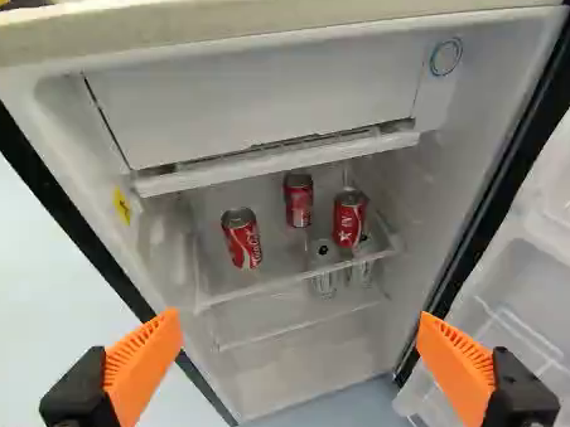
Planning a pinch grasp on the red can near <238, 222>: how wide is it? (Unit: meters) 0.052 meters
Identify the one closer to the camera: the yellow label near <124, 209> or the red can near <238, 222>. The yellow label
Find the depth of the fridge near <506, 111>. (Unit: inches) 12.2 inches
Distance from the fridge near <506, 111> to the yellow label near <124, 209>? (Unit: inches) 15.9 inches
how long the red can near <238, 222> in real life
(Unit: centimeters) 10.8 centimeters
